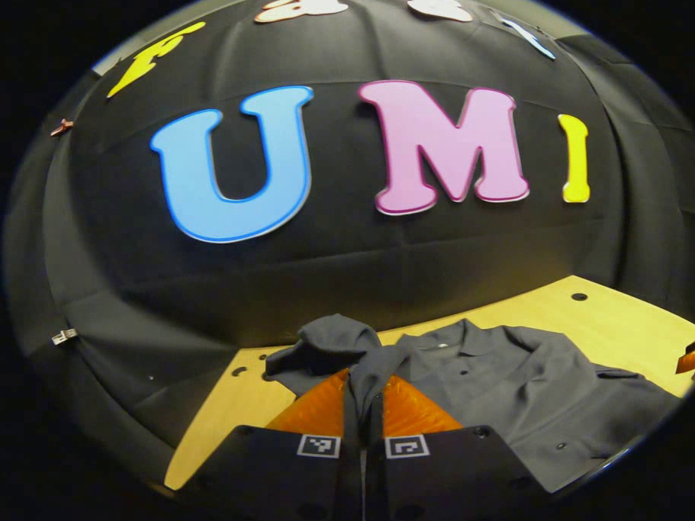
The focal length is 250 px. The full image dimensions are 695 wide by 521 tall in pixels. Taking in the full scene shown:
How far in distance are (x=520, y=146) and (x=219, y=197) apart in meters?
0.658

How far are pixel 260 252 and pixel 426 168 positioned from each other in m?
0.374

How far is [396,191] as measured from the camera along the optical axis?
0.434m

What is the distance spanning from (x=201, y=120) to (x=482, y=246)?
67.5cm

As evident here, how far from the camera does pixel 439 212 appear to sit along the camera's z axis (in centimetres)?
45.7

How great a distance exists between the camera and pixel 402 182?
42.8cm

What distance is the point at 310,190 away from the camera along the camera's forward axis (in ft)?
1.391

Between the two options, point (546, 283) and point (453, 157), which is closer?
point (453, 157)

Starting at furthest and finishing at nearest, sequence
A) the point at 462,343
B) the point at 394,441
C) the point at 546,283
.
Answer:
the point at 546,283, the point at 462,343, the point at 394,441

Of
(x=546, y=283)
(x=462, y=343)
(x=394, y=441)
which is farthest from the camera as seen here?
(x=546, y=283)

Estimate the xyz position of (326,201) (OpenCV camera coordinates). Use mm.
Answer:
(-39, -122, 437)

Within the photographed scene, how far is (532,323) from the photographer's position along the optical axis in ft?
1.455

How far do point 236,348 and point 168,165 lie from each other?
53.7 centimetres

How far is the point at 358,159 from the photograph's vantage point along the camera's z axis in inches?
16.25

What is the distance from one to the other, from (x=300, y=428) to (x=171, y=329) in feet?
2.110

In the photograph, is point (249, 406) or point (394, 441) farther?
point (249, 406)

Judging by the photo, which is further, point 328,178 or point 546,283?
point 546,283

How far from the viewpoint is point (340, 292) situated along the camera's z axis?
521mm

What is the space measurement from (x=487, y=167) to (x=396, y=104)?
23.8 cm

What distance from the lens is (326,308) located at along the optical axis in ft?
1.765

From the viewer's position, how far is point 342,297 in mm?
527

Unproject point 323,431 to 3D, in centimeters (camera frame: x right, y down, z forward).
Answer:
(-1.1, 7.5, 7.3)

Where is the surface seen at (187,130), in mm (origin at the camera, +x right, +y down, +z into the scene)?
(-324, -291, 339)
